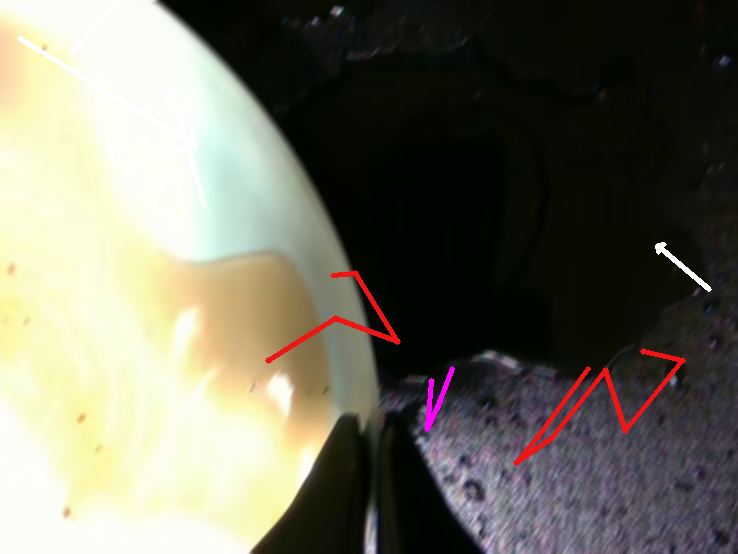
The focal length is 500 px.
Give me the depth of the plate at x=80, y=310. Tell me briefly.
4.3in, roughly.

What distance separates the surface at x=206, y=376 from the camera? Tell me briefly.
It's roughly 4.3in from the lens.

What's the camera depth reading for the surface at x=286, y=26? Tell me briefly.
I'd say 3.8in.

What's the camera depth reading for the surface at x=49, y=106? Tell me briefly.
About 4.0in from the camera.

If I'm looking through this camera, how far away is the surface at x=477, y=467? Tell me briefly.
Depth: 4.3in.

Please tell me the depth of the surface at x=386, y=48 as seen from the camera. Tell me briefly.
Roughly 3.8in.

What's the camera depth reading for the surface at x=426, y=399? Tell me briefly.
About 4.2in.

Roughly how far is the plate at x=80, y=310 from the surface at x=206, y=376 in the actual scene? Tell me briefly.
Just about 1.3in.

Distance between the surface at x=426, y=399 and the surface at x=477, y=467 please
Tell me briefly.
approx 0.7in

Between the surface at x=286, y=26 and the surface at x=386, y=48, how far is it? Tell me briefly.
Roughly 0.8in in a straight line.

